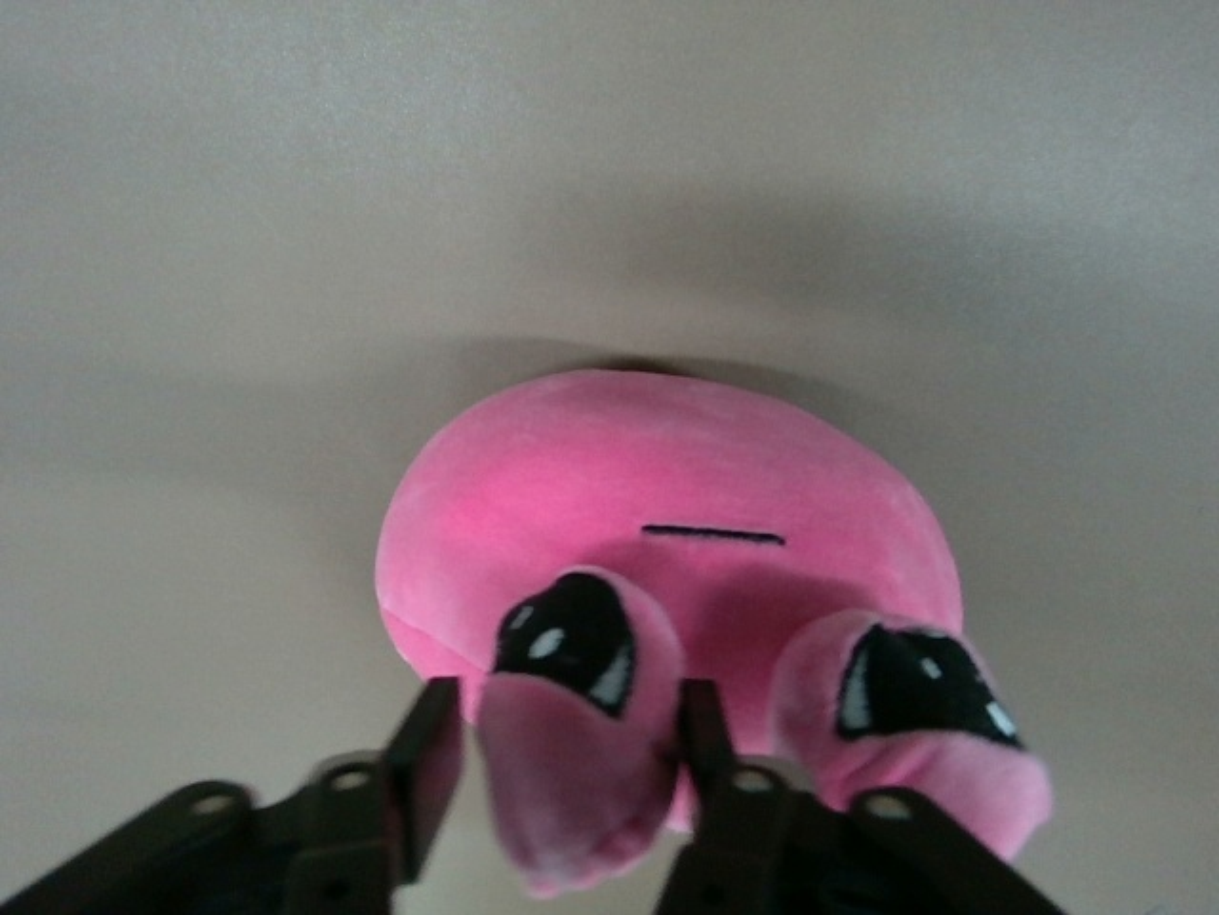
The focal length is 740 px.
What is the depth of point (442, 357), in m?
0.29
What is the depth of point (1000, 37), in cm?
25.0
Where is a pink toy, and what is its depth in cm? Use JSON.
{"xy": [602, 538], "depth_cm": 18.6}
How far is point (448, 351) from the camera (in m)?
0.29
